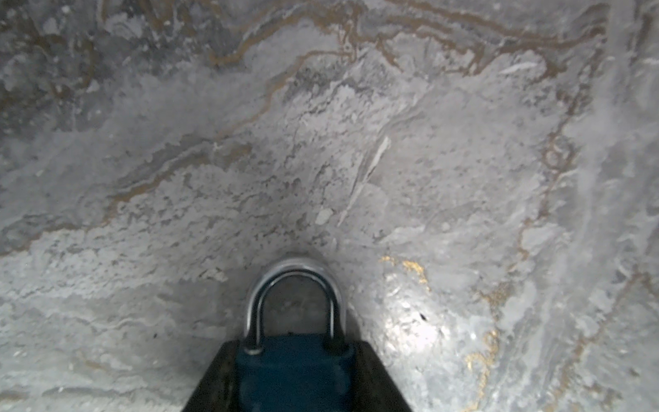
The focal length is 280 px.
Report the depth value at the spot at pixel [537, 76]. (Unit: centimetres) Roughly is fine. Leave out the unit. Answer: 9
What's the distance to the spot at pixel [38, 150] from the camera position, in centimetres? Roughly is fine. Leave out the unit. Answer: 8
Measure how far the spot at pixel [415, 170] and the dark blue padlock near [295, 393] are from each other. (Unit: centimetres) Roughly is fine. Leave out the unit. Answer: 7
